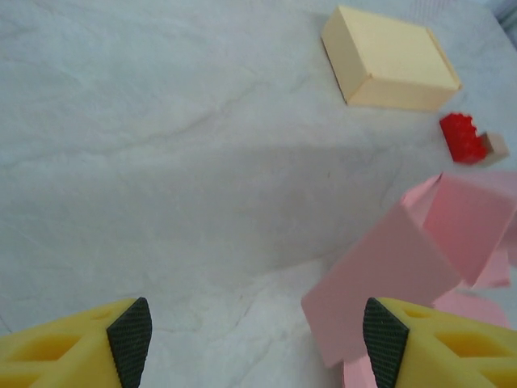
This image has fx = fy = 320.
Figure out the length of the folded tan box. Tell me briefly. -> That's around 17 cm.
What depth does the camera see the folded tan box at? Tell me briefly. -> The folded tan box sits about 35 cm away.
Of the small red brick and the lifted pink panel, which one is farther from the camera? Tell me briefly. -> That's the small red brick.
